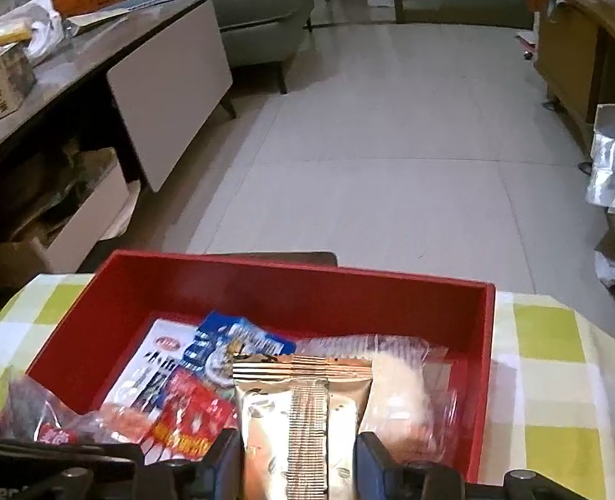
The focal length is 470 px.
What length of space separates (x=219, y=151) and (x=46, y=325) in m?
0.871

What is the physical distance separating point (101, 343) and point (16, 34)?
0.939 metres

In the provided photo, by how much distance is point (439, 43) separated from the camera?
5.820 ft

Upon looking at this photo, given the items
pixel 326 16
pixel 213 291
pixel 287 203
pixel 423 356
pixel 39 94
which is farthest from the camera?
pixel 326 16

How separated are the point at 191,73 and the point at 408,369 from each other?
0.997m

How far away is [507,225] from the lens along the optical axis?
0.837 m

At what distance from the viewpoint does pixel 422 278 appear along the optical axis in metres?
0.281

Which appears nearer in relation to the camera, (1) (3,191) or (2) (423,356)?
(2) (423,356)

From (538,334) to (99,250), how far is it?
0.839 m

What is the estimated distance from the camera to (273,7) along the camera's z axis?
1.258 metres

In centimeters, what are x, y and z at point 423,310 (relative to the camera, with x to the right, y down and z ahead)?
(7.4, 3.7, 29.3)

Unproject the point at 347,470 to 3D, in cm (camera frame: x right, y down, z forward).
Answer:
(1.2, 6.4, 12.6)

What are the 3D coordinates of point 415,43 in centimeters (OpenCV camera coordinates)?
(44.4, -87.1, 179.1)

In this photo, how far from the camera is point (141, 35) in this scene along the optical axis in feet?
2.673

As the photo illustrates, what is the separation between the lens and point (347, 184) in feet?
3.304

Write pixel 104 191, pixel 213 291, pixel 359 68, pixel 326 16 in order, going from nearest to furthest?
pixel 213 291
pixel 104 191
pixel 359 68
pixel 326 16

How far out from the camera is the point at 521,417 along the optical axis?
26.7 cm

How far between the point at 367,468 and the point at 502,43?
208.9 cm

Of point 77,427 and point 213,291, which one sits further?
point 213,291

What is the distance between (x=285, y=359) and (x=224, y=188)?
3.090ft

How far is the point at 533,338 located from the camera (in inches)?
12.43

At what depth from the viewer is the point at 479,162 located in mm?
1017
